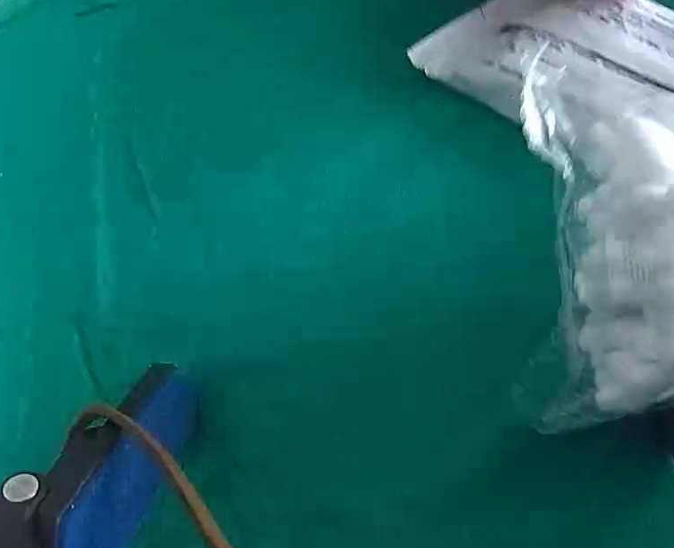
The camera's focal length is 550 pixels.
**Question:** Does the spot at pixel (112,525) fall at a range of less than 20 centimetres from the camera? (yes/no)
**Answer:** yes

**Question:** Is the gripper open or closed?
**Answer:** It can't be told for sure, as only part of what may be the gripper is in view.

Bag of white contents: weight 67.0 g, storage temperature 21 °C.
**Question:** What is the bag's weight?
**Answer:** The bag weighs 67.0 g.

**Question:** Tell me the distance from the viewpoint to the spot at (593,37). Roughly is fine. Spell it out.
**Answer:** fourteen centimetres

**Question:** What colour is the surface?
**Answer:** Green

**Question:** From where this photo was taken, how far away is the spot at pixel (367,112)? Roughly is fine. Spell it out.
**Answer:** sixteen centimetres

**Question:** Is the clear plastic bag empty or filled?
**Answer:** It is filled with white, lumpy contents.

